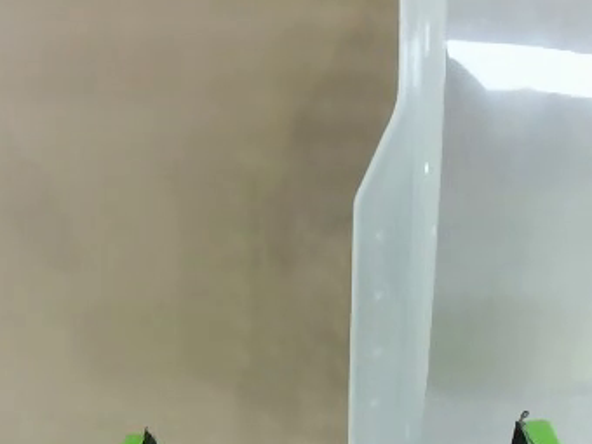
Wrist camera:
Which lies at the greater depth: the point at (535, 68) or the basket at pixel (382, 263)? The point at (535, 68), I'd say.
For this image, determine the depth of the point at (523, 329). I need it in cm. 17.5 cm, roughly.
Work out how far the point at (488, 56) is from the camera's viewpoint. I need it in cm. It's 15.2 cm away.
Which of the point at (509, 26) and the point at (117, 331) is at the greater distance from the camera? The point at (117, 331).
